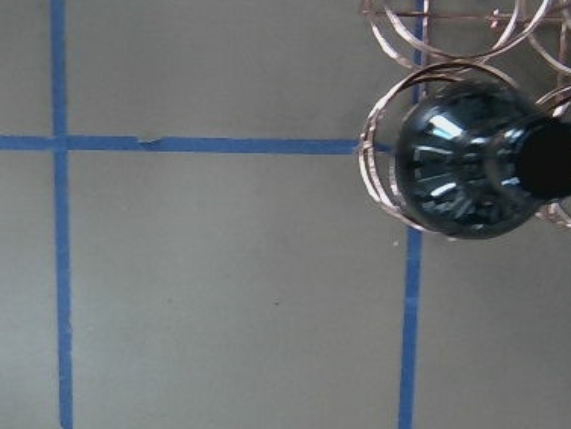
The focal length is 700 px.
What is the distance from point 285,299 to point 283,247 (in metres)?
0.036

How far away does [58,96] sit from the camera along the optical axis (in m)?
0.481

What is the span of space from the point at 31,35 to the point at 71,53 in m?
0.031

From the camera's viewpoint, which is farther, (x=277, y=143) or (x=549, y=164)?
(x=277, y=143)

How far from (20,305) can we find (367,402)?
25.8cm

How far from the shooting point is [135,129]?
481 millimetres

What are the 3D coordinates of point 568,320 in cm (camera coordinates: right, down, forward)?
(19.3, 7.2, 47.9)

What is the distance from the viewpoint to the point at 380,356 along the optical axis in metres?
0.487

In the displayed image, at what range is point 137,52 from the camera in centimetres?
47.6

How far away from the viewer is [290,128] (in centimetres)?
47.6

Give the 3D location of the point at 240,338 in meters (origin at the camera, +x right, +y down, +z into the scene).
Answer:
(-0.032, 0.088, 0.490)

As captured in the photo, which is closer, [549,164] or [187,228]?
[549,164]

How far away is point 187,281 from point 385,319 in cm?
14.1

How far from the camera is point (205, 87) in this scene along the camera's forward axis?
0.476 meters

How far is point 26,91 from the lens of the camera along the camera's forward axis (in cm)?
48.2

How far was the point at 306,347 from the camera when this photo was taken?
1.604ft

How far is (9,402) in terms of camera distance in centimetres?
50.2

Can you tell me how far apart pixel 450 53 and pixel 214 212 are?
18.8 centimetres

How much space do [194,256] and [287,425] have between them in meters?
0.138

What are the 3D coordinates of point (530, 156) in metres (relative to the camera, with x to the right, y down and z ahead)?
(0.076, -0.018, 0.221)
